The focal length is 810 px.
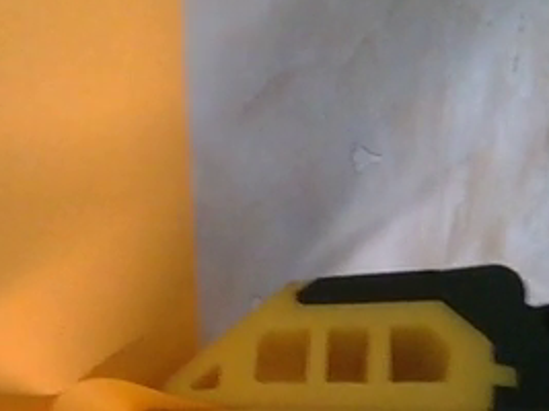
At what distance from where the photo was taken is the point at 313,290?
148mm

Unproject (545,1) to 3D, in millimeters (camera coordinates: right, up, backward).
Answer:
(100, 75, -317)

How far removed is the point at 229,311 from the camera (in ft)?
0.56

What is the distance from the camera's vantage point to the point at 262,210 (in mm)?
175

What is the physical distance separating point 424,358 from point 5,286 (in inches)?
2.78

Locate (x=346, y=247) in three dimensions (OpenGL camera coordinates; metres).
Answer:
(0.018, -0.011, -0.211)

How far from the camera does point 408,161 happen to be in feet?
0.77

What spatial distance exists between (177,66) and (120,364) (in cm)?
5.4

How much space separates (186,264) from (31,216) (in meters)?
0.04

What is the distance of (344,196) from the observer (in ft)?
0.68

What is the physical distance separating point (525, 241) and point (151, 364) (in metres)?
0.24

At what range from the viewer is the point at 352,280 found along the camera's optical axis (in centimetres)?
14.7

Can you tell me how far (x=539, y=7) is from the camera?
310 mm

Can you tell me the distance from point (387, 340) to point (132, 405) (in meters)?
0.05

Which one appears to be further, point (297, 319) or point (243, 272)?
point (243, 272)

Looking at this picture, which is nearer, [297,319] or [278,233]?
[297,319]

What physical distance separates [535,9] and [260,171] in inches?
6.96

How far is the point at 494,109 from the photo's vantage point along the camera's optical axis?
0.946ft

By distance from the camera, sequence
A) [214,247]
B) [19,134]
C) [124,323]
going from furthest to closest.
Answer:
[214,247], [124,323], [19,134]

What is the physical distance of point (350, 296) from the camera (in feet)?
0.47

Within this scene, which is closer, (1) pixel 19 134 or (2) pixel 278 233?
(1) pixel 19 134

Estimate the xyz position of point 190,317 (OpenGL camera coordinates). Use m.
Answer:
(-0.017, -0.022, -0.158)

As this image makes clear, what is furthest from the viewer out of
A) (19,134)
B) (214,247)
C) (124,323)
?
(214,247)
